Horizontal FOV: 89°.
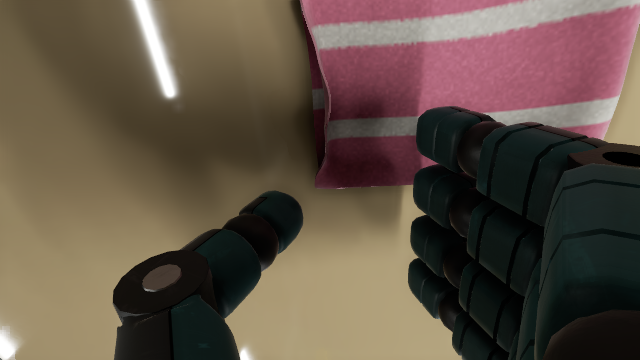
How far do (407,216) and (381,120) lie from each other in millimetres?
74

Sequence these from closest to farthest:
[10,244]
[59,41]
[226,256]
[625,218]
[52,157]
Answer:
[625,218] → [226,256] → [59,41] → [52,157] → [10,244]

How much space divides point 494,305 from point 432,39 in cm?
12.2

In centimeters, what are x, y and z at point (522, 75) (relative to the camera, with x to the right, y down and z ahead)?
(10.1, -5.2, 16.2)

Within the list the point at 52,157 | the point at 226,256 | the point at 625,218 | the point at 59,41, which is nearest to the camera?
the point at 625,218

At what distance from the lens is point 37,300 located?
12.64 inches

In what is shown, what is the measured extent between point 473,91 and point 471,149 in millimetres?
67

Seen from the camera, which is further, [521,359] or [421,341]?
[421,341]

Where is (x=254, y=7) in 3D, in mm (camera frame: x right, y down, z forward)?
(-33, -87, 164)

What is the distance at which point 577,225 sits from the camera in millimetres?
60

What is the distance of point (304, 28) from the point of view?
0.161 meters

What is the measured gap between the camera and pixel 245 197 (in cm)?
22.8

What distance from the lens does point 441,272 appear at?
155 millimetres

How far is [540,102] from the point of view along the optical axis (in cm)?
16.3

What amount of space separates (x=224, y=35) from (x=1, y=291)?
1.159 ft

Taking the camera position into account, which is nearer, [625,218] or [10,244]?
[625,218]

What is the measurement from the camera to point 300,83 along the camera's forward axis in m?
0.182

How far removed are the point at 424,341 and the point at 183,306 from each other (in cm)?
25.8

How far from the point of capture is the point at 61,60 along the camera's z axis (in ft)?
0.620

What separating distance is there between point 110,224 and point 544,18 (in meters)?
0.307

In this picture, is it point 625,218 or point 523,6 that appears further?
point 523,6

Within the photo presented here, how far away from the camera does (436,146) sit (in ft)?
0.445

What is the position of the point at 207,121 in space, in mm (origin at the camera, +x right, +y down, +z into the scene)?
(-69, -36, 200)
